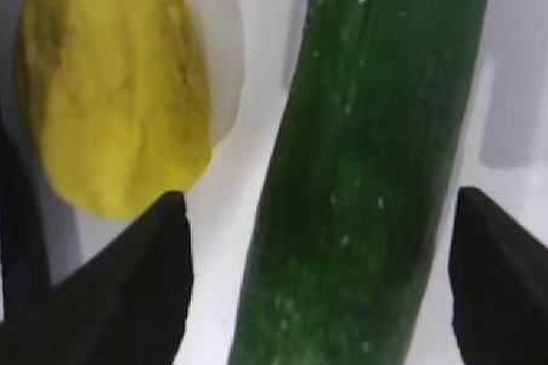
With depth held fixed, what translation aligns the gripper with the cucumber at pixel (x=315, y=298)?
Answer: Shift it 0.1 centimeters left and 0.6 centimeters down.
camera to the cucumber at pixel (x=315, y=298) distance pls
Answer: About 11.1 centimeters from the camera.
